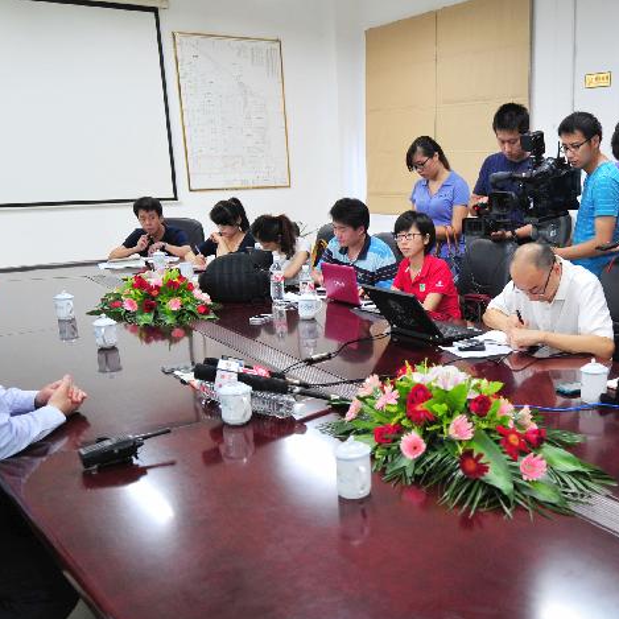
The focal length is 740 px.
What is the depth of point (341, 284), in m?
3.402
